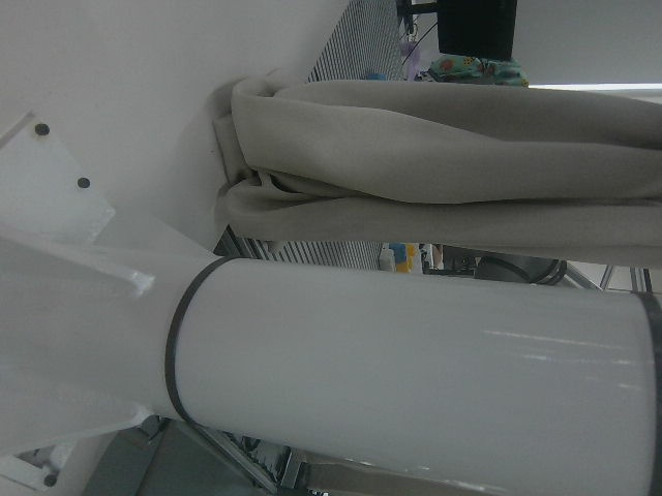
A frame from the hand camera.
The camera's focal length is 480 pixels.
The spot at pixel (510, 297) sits 27 cm from the camera.
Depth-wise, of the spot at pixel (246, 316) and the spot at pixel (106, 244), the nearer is the spot at pixel (246, 316).
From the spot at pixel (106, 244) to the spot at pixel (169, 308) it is 19 cm.
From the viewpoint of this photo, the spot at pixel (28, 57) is 39 cm away.
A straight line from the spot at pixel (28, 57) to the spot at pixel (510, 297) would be 42 cm long.
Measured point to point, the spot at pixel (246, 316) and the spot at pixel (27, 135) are 26 cm apart.
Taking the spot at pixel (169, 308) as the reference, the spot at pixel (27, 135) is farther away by 9 cm.
